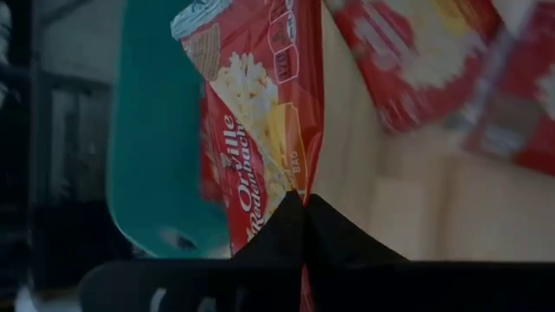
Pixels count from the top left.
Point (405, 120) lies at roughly 23.6cm from the camera.
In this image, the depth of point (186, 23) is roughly 14.5cm.
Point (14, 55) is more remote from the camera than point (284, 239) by 291.8cm.
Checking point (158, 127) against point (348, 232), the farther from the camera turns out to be point (158, 127).
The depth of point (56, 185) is 215.8cm.
